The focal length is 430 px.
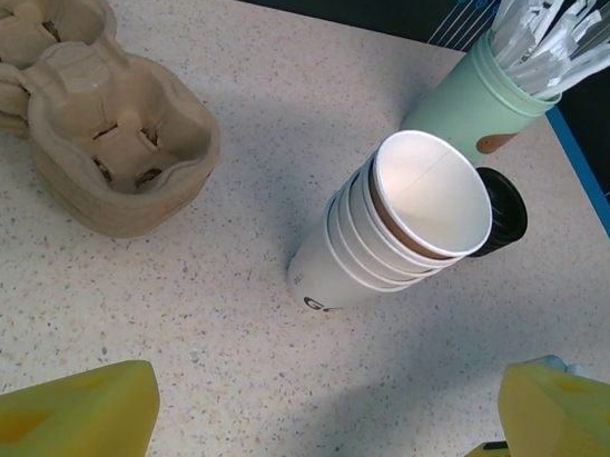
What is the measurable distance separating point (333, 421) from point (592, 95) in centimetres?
72.6

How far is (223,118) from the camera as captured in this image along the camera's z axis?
0.450 meters

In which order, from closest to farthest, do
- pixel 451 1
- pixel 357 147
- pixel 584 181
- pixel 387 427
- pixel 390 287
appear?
pixel 390 287 < pixel 387 427 < pixel 357 147 < pixel 451 1 < pixel 584 181

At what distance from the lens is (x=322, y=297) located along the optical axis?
0.352m

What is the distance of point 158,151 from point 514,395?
1.008ft

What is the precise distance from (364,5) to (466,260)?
1.222 feet

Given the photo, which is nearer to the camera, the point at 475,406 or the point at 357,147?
the point at 475,406

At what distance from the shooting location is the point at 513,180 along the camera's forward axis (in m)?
0.613

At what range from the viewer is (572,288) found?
562 mm

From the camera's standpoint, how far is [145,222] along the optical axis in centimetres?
30.4

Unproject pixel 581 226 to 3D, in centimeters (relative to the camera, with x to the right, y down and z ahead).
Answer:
(41.9, -0.3, 63.5)

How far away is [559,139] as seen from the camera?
77.6 centimetres

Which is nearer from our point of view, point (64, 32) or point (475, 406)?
point (64, 32)

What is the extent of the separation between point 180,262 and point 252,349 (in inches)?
3.68

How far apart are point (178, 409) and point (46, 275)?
138 mm

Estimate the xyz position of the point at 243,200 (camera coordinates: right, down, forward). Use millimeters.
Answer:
(-58, -27, 417)

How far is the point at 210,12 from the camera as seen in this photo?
0.511 metres

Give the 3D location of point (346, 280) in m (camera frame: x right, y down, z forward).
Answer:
(0.030, 0.037, 0.305)

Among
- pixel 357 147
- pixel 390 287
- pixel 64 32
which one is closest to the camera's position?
pixel 390 287

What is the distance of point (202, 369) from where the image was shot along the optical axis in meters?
0.337

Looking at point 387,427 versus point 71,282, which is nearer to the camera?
point 71,282

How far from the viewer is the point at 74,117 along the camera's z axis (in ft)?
0.970

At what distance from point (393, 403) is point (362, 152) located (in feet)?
0.907
